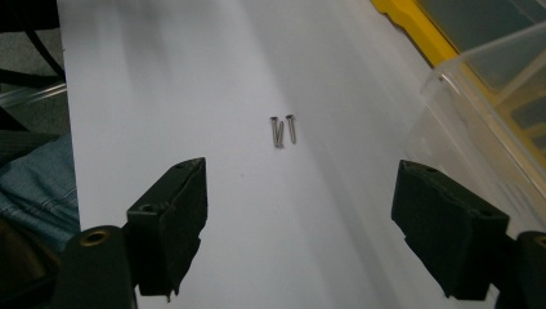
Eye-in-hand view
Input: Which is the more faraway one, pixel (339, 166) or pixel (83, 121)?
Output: pixel (83, 121)
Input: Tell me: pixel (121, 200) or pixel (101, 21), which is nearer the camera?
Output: pixel (121, 200)
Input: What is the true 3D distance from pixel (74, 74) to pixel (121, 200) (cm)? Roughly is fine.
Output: 16
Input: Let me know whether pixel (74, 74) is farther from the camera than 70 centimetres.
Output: No
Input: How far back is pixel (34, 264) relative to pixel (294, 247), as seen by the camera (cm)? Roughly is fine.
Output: 9
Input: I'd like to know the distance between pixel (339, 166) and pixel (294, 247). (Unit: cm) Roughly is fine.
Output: 7
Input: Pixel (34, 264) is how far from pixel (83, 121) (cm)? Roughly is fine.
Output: 16
